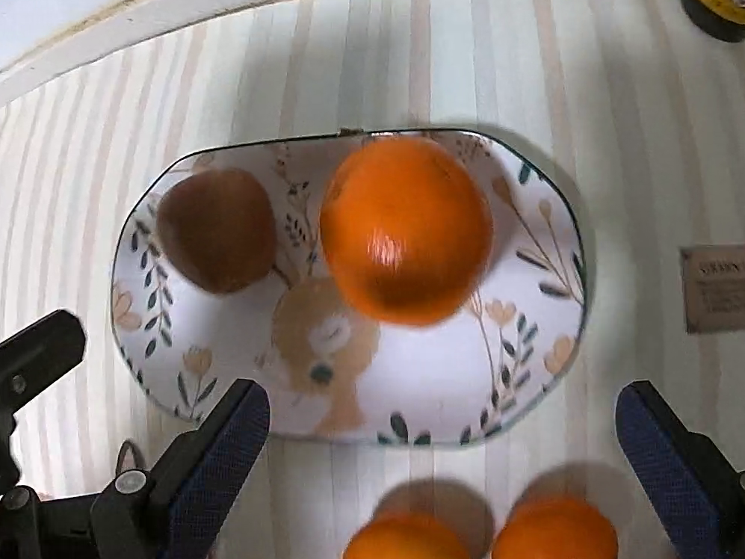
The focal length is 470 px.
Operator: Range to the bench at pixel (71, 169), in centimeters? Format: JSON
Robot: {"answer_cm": 29.7}
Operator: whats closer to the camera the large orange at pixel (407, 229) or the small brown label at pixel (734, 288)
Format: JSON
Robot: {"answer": "large orange"}
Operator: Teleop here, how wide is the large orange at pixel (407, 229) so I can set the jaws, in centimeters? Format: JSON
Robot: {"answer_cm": 7.1}
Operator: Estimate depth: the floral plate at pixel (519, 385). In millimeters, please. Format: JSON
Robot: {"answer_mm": 213}
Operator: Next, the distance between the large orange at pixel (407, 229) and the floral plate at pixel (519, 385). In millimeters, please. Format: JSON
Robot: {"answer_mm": 96}
